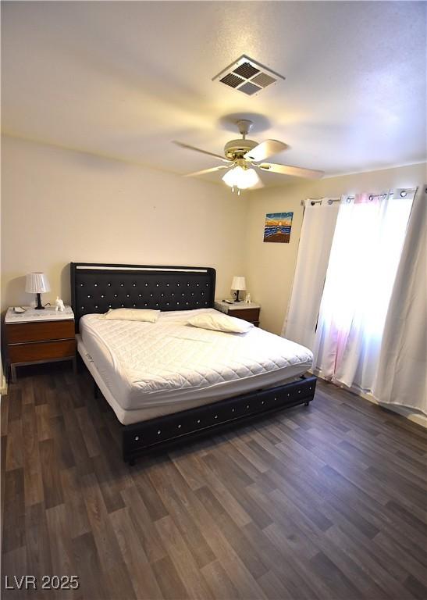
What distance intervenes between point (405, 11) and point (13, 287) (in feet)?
12.2

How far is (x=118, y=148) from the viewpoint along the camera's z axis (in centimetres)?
297

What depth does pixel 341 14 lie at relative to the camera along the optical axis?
110cm

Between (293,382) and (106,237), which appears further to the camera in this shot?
(106,237)

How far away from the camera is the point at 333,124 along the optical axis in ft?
6.72

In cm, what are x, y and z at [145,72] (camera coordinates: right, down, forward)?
(-38, -129, 157)

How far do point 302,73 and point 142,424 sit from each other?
2309mm

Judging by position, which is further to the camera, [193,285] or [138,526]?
[193,285]

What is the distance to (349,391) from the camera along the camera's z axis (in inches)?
128

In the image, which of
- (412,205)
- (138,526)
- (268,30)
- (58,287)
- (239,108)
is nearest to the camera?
(268,30)

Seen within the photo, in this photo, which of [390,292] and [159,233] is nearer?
[390,292]

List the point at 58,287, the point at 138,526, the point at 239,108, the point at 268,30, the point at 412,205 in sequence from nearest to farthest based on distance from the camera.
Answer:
the point at 268,30, the point at 138,526, the point at 239,108, the point at 412,205, the point at 58,287

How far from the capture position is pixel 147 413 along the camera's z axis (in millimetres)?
1931

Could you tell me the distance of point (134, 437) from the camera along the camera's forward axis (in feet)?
6.10

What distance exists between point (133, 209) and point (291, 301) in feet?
8.02

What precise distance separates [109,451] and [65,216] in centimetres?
258

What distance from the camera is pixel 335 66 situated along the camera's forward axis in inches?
55.4

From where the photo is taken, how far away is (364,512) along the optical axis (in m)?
1.73

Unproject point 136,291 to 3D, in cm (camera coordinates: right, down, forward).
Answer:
(-102, -11, 367)

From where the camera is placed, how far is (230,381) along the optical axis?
2250 millimetres

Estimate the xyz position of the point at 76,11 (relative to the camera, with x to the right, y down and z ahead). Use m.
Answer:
(-0.59, -1.24, 1.20)

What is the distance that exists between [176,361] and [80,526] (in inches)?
44.5

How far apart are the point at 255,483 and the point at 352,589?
68cm
